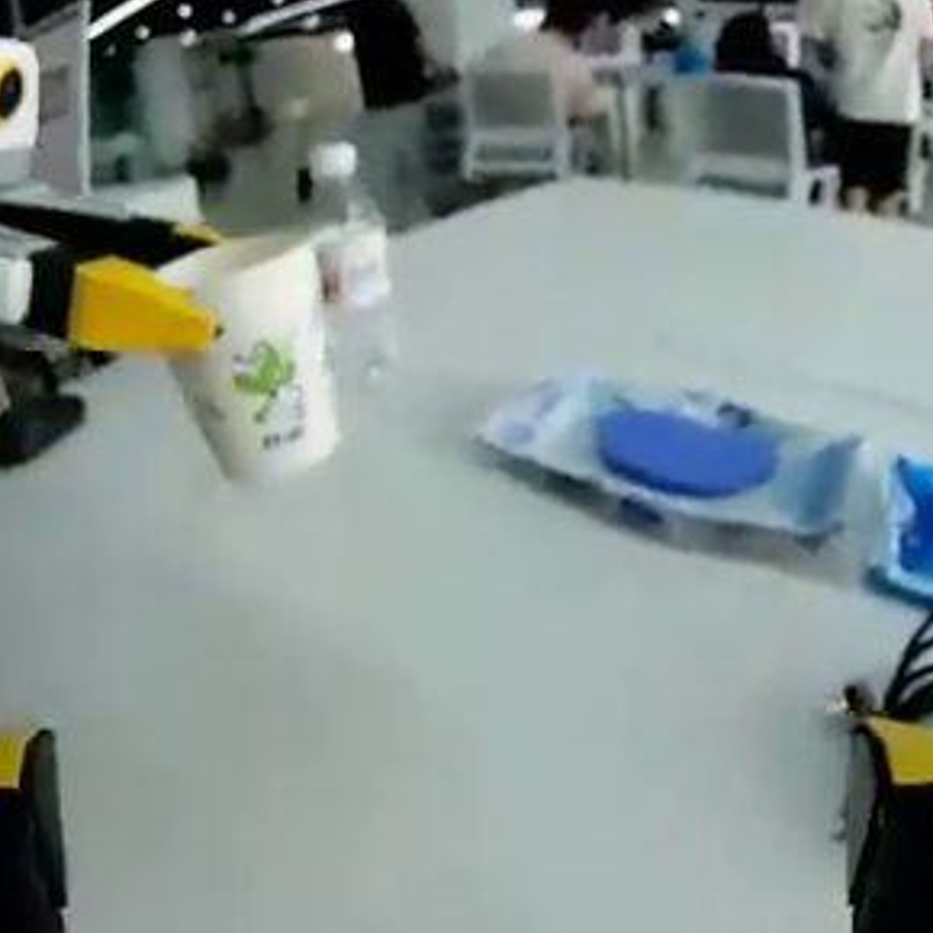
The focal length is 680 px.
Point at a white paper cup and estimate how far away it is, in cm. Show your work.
Location: (262, 397)
Opposite edges: (176, 369), (326, 349)
Size in the image = sqrt((326 - 176)^2 + (369 - 349)^2) = 151 px
True size: about 5.3 cm
Depth = focal length * true size / size in the image = 680 * 5.3 / 151 = 23.9 cm
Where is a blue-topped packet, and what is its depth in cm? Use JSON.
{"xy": [548, 423], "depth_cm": 41.0}
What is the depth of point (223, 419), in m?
0.232
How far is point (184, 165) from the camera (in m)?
4.424
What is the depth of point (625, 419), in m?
0.399
